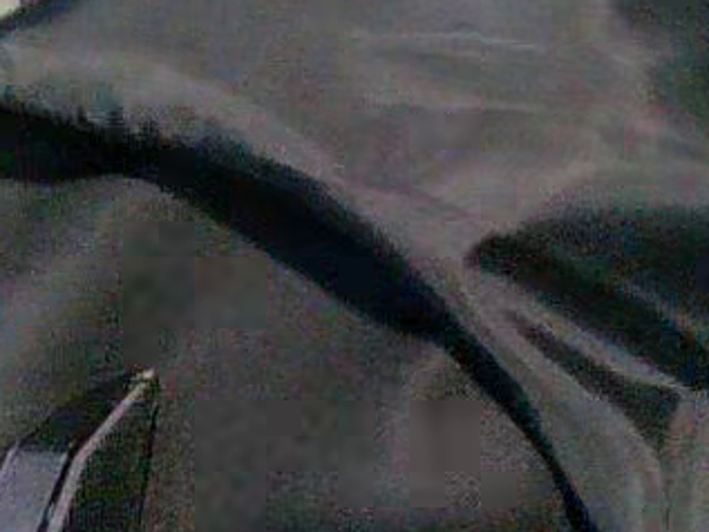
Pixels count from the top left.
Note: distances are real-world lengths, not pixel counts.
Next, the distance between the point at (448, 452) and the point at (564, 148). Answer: Around 4.3cm
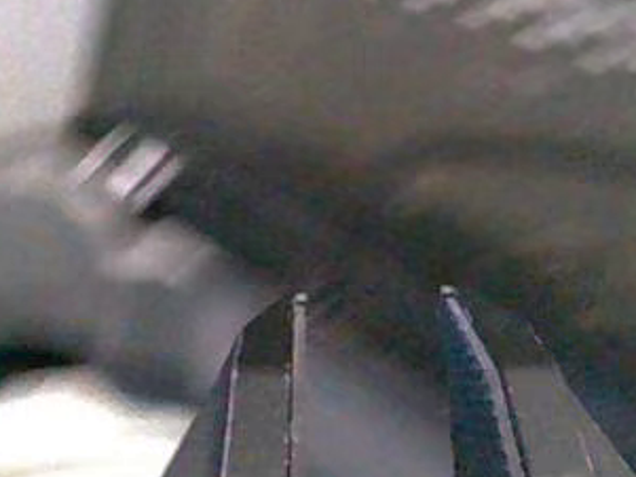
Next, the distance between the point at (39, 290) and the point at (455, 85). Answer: Around 21.9cm
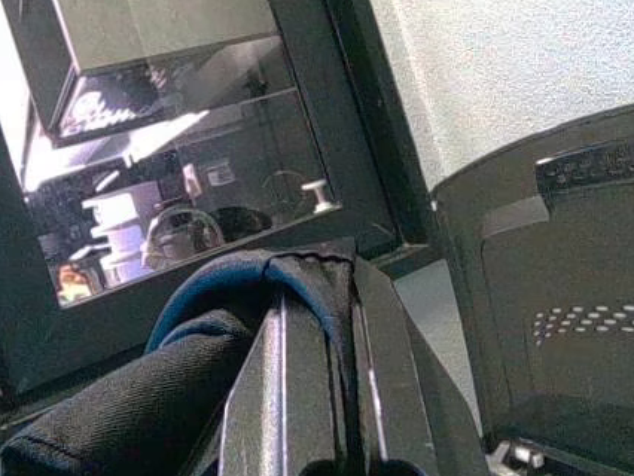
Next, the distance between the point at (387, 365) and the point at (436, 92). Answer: Around 72.1cm
